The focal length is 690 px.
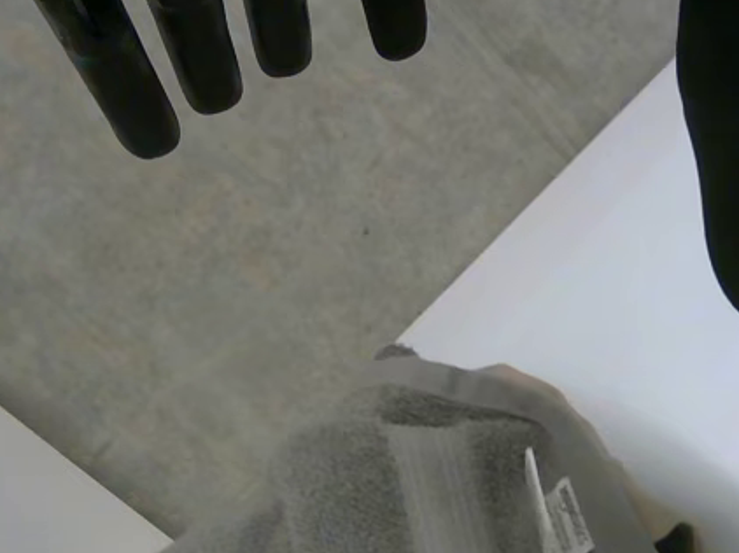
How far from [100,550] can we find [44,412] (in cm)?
14.5

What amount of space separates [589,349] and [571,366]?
0.01 metres

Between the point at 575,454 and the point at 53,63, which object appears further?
the point at 53,63

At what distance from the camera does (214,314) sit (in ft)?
2.23

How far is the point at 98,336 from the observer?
0.67m

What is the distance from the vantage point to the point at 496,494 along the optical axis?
0.988 feet

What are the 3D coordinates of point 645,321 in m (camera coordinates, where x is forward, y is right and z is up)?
(0.372, 0.152, -0.025)

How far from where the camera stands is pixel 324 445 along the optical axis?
0.32 meters

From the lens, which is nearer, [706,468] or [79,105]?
[706,468]

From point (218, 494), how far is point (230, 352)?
0.15 m

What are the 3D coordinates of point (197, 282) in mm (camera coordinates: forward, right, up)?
(671, -166, -6)

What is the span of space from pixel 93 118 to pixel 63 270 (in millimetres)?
145

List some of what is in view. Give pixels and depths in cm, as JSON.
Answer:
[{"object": "white tag", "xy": [554, 515], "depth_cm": 27.9}]

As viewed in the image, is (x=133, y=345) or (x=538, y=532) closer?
(x=538, y=532)

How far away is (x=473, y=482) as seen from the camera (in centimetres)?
30.5

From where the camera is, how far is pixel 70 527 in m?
0.61

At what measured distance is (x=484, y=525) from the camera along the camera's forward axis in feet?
0.97

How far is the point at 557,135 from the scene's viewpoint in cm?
69.4
